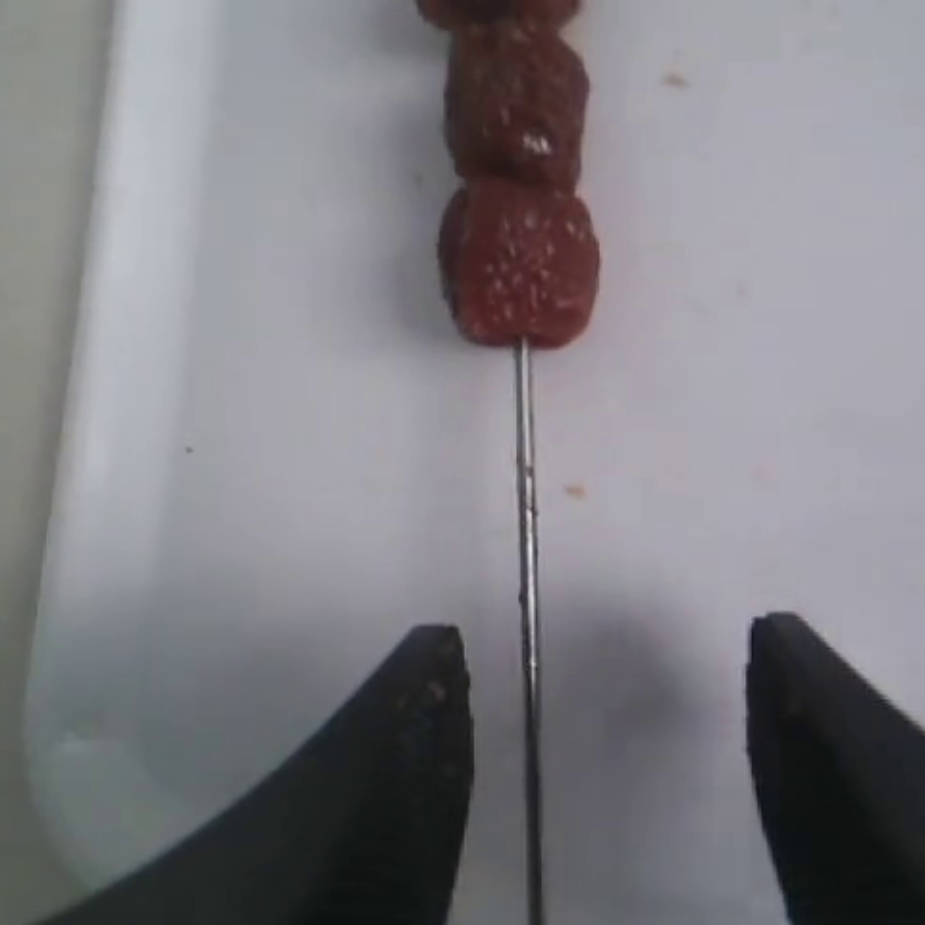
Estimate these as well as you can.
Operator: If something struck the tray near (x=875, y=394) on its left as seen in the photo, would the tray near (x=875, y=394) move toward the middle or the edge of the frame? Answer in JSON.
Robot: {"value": "the edge"}
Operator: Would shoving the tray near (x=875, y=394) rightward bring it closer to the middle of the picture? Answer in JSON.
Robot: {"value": "no"}
